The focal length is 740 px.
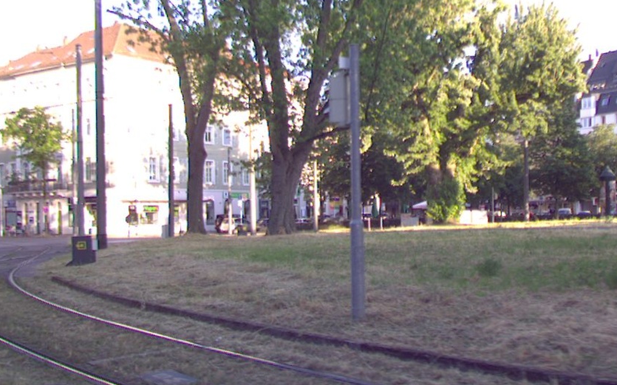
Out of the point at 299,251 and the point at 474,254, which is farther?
the point at 299,251

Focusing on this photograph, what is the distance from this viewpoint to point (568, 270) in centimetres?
1175

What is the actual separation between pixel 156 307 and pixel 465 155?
4383cm

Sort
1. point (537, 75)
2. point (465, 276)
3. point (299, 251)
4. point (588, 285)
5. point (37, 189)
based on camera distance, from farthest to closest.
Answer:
point (37, 189) → point (537, 75) → point (299, 251) → point (465, 276) → point (588, 285)

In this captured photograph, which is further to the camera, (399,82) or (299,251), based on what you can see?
(399,82)

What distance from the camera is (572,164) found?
66623mm

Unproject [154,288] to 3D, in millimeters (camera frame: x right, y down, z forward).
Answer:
(-2756, 1687, 13704)

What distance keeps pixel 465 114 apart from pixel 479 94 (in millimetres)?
2452

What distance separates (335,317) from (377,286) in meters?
2.66

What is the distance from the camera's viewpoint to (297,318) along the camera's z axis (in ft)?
29.9

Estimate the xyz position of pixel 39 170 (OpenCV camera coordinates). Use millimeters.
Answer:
(-25212, -1996, 73128)

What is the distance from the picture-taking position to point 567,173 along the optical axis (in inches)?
2575

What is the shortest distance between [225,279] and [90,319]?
9.58 feet

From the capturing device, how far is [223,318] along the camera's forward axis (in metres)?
9.73

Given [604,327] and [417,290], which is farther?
[417,290]

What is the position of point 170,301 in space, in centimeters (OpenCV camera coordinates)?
(-211, 164, 1171)

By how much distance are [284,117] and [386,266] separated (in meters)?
10.8

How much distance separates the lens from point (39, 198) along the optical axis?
79.2 metres

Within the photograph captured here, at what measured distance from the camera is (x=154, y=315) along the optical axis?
36.9 ft

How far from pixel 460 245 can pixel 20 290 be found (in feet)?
33.1

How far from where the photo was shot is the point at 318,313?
907cm

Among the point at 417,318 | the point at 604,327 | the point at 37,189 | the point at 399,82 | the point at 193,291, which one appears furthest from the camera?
the point at 37,189

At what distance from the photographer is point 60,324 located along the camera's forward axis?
1077cm
